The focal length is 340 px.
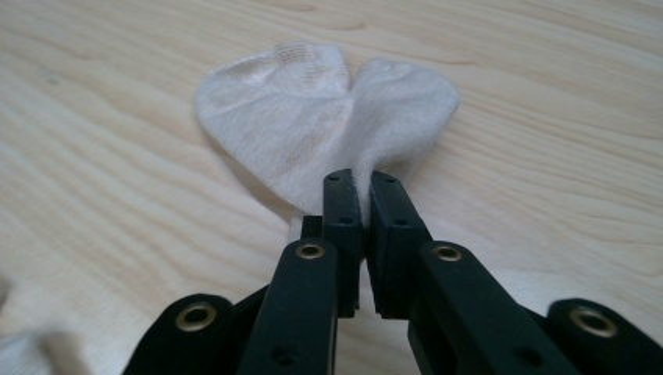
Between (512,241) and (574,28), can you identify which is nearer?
(512,241)

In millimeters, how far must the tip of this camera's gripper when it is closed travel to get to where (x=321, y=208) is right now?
14

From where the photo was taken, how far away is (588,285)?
0.13 metres

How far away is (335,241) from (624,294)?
12.1cm

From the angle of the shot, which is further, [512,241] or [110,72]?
[110,72]

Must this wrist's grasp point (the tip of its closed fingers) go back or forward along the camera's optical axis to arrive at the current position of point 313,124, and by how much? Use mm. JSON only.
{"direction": "forward", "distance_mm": 28}

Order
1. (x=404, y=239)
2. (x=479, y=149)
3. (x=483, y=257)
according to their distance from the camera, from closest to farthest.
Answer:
(x=404, y=239) → (x=483, y=257) → (x=479, y=149)

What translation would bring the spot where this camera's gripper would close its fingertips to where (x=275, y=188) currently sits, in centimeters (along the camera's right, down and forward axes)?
(-3.0, -0.6, 1.9)

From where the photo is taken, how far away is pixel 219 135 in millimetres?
151

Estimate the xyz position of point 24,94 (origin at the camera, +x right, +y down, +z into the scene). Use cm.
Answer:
(-15.3, -4.6, 16.9)

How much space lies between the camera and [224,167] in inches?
5.82

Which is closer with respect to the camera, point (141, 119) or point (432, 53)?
point (141, 119)

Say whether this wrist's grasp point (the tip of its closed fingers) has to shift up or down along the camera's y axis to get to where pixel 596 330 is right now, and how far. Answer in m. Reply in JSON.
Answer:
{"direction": "down", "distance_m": 0.017}

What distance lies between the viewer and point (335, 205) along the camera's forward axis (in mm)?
85

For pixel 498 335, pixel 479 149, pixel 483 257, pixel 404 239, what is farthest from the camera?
pixel 479 149

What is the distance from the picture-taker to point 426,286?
6.6cm

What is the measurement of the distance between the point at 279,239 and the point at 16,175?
0.12 m

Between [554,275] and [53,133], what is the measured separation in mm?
224

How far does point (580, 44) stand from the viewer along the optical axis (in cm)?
19.0

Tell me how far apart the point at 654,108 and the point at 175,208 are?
0.758 ft

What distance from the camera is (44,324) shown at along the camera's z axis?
118 millimetres

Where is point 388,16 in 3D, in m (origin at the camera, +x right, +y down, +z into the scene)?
(0.034, -0.101, 0.200)

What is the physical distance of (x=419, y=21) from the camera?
0.20m

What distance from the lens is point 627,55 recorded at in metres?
0.19

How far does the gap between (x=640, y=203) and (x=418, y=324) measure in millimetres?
135

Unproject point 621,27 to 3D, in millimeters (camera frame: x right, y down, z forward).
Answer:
(170, -94, 198)

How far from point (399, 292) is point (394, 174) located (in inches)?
2.29
